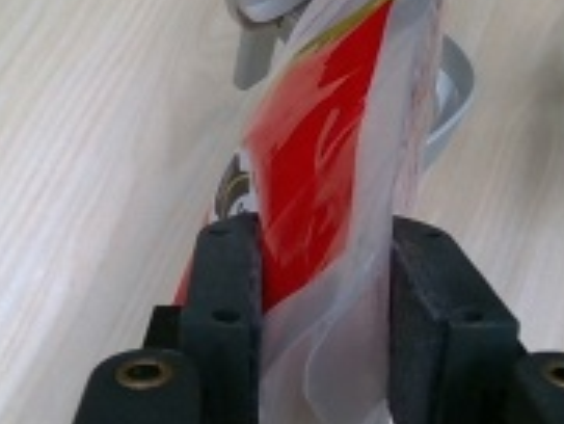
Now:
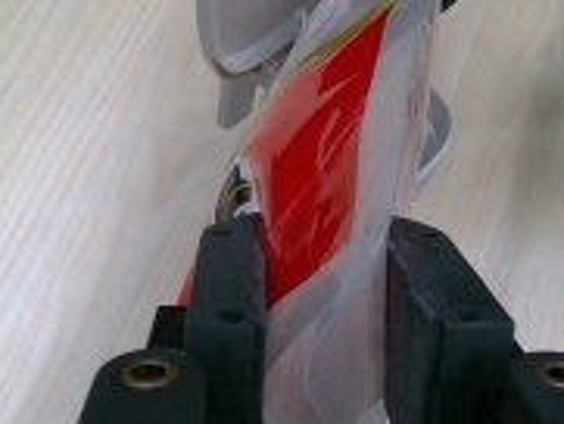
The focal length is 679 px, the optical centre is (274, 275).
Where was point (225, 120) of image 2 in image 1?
[243, 79]
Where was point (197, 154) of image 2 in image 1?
[212, 116]
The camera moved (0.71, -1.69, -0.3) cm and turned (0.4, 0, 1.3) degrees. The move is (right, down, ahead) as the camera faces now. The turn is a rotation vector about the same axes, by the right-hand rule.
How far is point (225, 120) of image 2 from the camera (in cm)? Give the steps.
Same point in image 1: (243, 79)
Lens distortion: small
Without the rotation = (243, 79) rotated by (-0.4, 0, -1.3) degrees = (239, 85)
Shift in y = 85 − 120 = -35 px
Pixels from centre = 85 − 275 = -190 px
Depth = (focal length × move down − pixels from centre × move ahead) ÷ shift = (679 × (-1.69) − (-190) × (-0.3)) ÷ (-35) = (-1147.51 − 57) ÷ (-35) = -1204.51 ÷ (-35) = 34.4 cm
